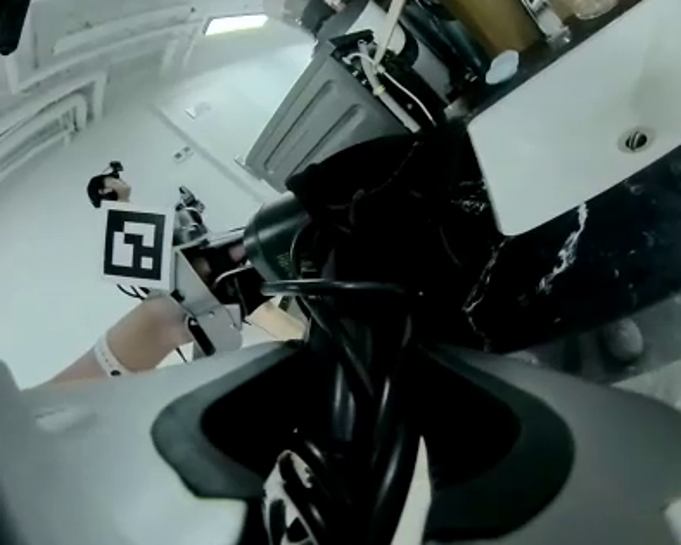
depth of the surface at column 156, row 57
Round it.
About 172 centimeters.
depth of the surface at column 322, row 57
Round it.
About 51 centimeters.
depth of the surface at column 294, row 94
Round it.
About 61 centimeters.
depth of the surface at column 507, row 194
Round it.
About 22 centimeters.
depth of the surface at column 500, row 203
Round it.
About 22 centimeters.
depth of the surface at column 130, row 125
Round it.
About 170 centimeters.
